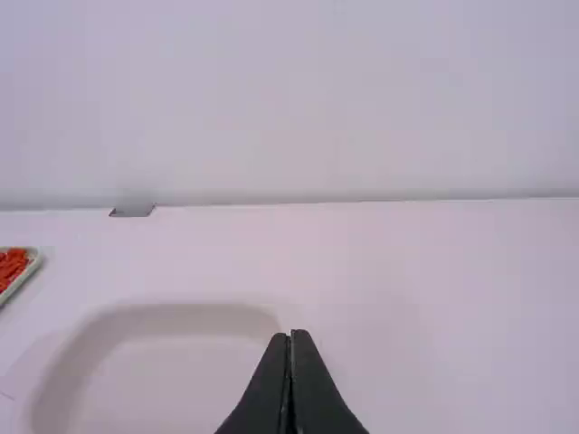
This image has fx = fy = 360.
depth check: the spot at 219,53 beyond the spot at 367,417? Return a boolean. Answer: True
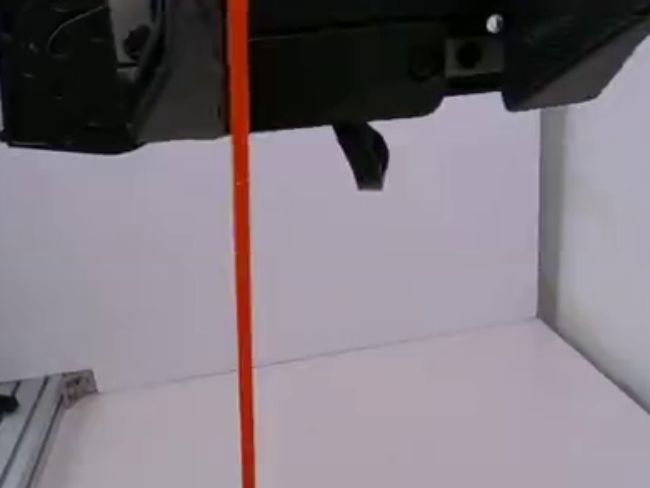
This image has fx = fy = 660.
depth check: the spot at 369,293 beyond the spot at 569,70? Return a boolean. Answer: True
